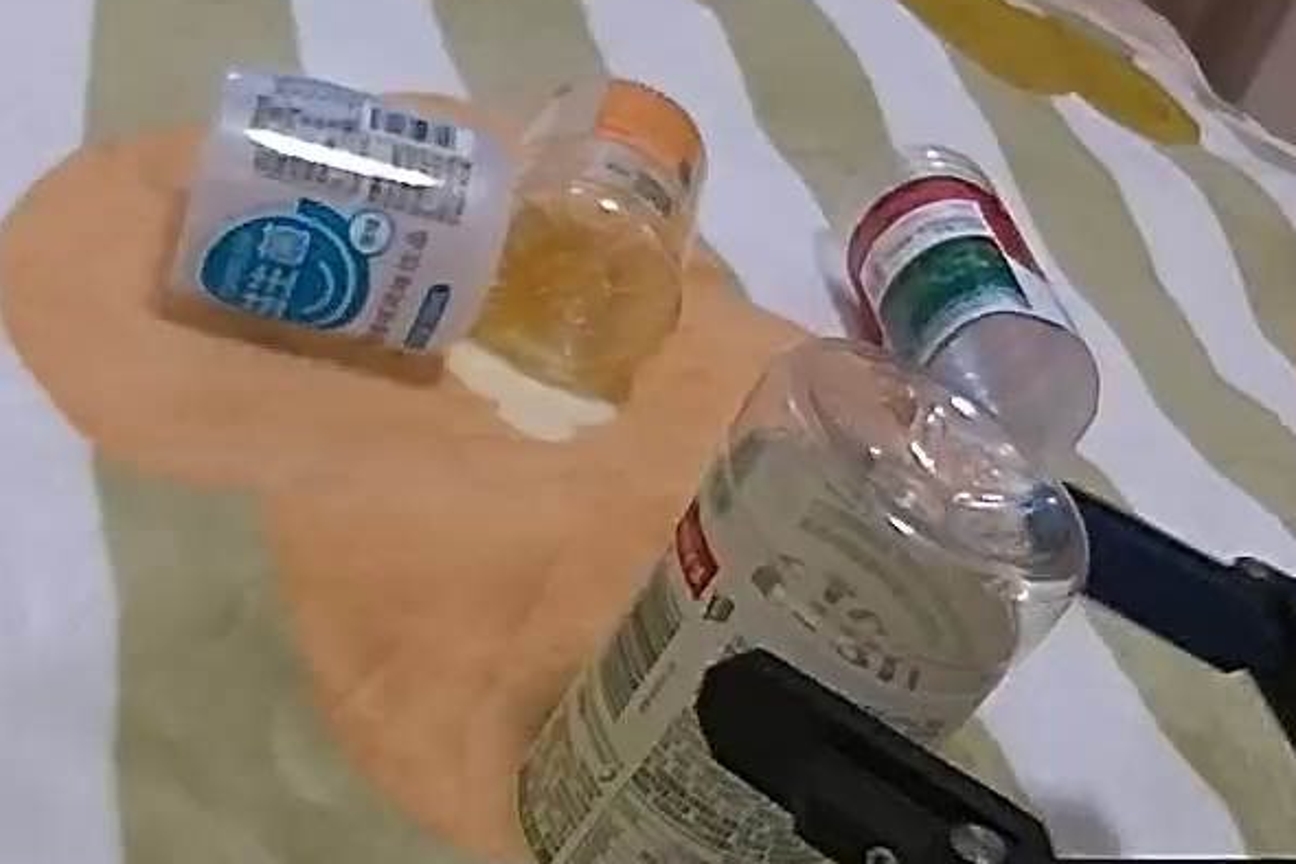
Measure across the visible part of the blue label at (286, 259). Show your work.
Real size: about 3.7 cm
Edges: (213, 243), (364, 277)
Apparent size = sqrt((364 - 213)^2 + (277 - 243)^2) = 155 px
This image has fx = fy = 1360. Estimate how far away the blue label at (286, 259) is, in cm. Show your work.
Depth = focal length * real size / apparent size = 1360 * 3.7 / 155 = 32.5 cm
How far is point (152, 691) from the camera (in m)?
0.239
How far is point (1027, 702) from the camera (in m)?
0.329
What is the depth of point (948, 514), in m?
0.191
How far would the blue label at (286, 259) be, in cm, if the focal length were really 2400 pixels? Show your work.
Depth = focal length * real size / apparent size = 2400 * 3.7 / 155 = 57.3 cm
